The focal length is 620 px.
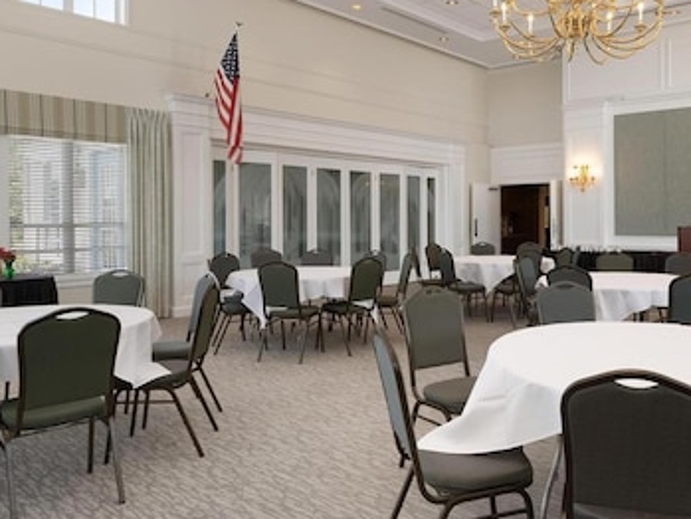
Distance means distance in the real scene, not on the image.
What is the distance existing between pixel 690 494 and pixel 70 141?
26.6ft

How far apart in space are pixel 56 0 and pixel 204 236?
3.54 meters

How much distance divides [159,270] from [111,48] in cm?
297

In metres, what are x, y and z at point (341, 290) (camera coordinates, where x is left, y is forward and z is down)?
(0.00, 6.90, 0.32)

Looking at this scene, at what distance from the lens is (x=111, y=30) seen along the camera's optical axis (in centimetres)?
839

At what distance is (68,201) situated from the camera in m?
8.32

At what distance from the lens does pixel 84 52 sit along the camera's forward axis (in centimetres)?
818

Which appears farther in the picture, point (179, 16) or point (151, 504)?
point (179, 16)

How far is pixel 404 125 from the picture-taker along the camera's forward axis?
1225 cm

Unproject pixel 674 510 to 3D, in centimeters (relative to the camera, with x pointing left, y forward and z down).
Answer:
(-101, 184, 77)

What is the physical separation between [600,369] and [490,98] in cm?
1268

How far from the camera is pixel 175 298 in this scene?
29.8 feet

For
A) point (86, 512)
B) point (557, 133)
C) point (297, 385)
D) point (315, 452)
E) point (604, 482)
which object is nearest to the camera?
point (604, 482)

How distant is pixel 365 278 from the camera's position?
6.66 metres

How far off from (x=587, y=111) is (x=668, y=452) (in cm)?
1059

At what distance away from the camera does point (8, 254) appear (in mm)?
7051

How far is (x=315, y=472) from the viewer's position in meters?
3.76

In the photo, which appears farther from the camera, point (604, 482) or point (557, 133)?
point (557, 133)

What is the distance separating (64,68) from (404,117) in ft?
20.5

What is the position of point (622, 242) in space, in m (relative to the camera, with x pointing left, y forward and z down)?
(-5.15, 10.86, -0.30)

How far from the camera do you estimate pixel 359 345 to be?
7209 millimetres

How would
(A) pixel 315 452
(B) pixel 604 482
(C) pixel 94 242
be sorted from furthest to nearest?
(C) pixel 94 242
(A) pixel 315 452
(B) pixel 604 482

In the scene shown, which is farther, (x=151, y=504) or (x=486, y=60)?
(x=486, y=60)
